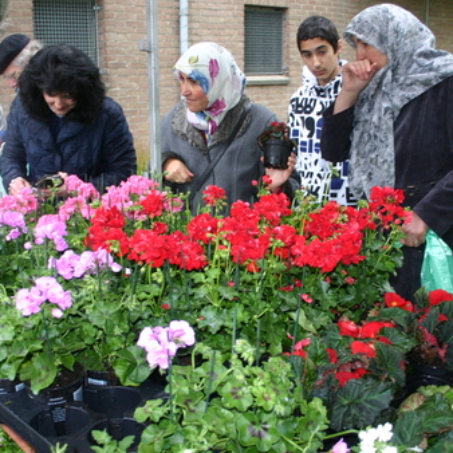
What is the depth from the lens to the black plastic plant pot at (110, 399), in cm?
145.7
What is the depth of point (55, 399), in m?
1.481
